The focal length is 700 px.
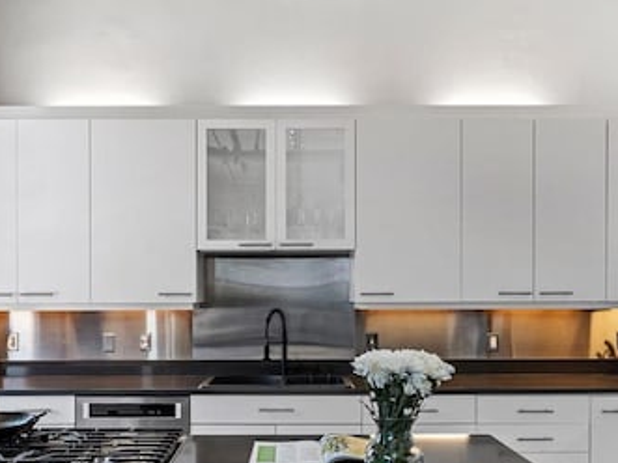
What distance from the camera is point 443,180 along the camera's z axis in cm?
375

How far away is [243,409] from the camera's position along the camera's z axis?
3.29m

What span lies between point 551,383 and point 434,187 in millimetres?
1176

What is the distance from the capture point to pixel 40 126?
3.58m

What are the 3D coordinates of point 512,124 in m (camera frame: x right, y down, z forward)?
(1.05, -0.55, 3.81)

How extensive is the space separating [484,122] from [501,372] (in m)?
1.40

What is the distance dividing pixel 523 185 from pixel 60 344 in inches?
105

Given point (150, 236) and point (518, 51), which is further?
point (518, 51)

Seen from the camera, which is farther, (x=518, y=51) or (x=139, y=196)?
(x=518, y=51)

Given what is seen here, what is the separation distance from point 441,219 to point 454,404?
0.96m

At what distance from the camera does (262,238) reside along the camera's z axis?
3.67m

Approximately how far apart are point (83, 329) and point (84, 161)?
3.19 feet

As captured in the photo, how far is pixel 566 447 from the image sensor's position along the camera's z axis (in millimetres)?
3438

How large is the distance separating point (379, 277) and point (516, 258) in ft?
2.35

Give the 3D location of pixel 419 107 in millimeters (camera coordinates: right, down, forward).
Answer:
(594, -672, 3978)

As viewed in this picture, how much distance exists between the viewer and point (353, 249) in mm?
3688

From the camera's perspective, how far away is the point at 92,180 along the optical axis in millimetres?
3585

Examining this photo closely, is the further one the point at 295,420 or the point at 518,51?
the point at 518,51

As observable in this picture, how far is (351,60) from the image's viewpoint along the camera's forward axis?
4.16 m

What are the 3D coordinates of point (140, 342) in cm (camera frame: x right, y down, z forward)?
(-96, 64, 389)

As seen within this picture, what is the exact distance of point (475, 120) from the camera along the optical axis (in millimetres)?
3798
